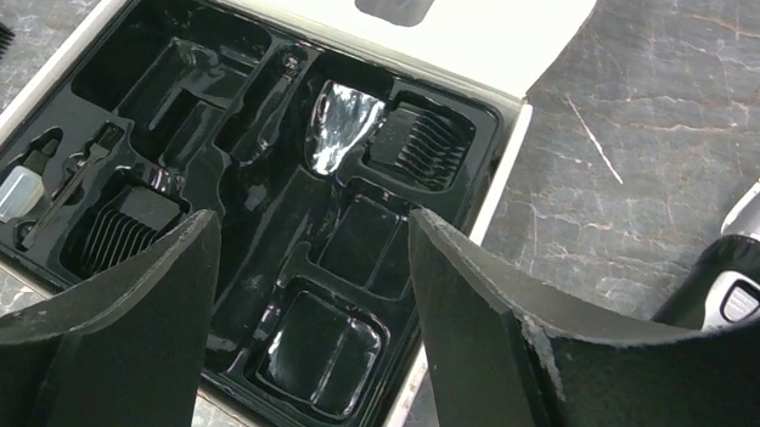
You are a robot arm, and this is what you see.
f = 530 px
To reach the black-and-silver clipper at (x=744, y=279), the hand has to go right.
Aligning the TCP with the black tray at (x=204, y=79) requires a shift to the left.
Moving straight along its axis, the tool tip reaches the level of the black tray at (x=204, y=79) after 19.2 cm.
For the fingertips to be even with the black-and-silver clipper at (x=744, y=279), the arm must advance 3.4 cm.
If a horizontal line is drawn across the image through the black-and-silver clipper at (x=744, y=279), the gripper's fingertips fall above it.
